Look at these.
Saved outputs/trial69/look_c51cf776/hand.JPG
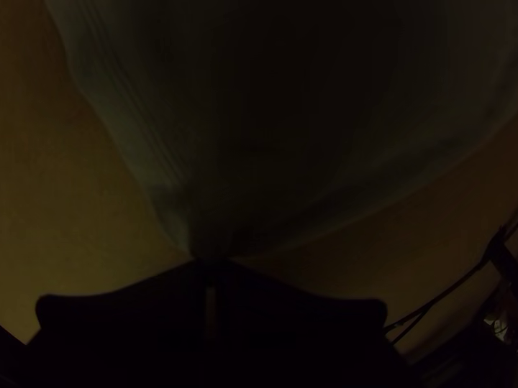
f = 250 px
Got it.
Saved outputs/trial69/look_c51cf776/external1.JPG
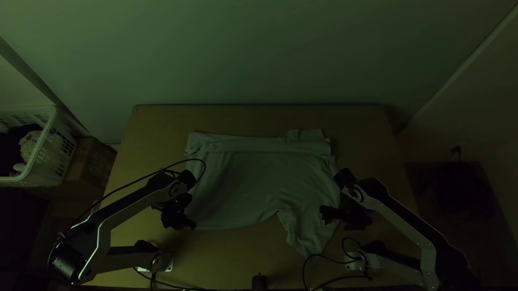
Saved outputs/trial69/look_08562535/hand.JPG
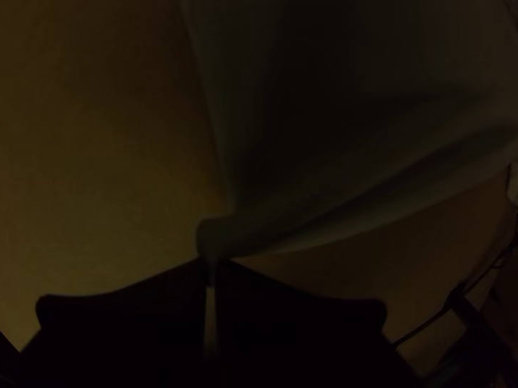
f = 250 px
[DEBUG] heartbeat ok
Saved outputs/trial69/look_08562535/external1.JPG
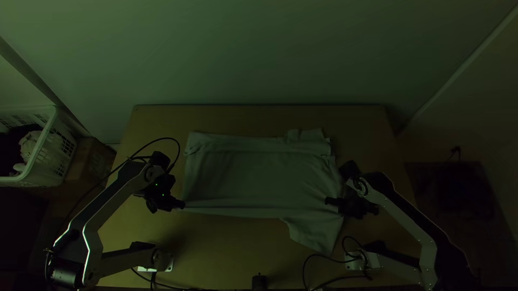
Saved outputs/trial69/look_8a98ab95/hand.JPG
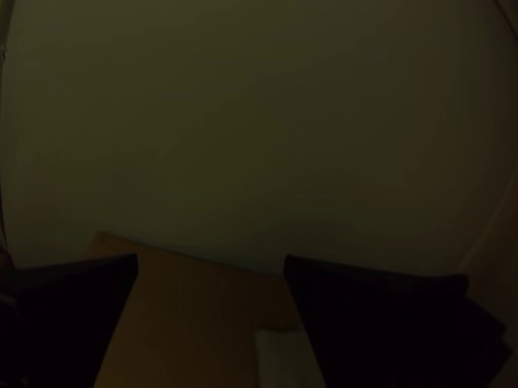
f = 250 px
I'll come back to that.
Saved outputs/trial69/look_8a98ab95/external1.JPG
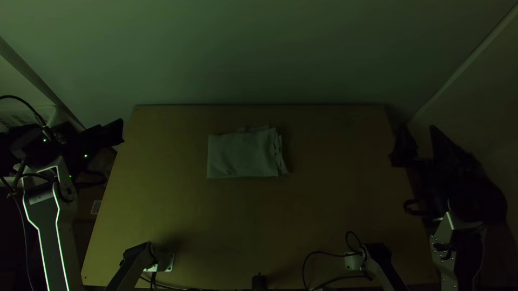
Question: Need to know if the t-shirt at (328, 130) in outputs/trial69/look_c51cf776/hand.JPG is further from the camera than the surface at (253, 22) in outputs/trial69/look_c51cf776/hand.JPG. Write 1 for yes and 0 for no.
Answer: 1

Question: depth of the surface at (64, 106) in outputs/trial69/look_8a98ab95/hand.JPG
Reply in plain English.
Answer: Approximately 37.7 centimeters.

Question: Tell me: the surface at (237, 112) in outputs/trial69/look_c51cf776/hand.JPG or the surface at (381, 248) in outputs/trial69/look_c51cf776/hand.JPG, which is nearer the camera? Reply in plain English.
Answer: Going with the surface at (237, 112) in outputs/trial69/look_c51cf776/hand.JPG.

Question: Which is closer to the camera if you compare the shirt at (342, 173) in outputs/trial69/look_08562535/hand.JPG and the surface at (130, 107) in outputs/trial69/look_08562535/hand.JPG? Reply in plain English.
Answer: The surface at (130, 107) in outputs/trial69/look_08562535/hand.JPG is in front.

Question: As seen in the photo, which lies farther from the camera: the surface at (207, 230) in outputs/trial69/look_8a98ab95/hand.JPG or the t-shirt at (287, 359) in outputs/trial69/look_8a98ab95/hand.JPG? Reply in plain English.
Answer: It's the surface at (207, 230) in outputs/trial69/look_8a98ab95/hand.JPG.

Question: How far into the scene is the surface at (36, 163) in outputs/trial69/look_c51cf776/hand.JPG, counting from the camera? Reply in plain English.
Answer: Maybe 7.6 centimeters.

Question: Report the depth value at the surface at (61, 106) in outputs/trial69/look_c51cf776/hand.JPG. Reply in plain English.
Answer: About 6.8 centimeters.

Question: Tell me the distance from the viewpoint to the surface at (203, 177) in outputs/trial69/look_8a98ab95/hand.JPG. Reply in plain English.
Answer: Its depth is about 51.0 centimeters.

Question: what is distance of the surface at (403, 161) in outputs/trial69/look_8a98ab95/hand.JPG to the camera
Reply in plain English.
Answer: Roughly 57.6 centimeters from the viewpoint.

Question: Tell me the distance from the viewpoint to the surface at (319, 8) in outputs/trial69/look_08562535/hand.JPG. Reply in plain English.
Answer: Maybe 10.6 centimeters.

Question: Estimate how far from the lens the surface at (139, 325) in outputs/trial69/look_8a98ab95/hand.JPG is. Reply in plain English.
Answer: Its depth is about 36.8 centimeters.

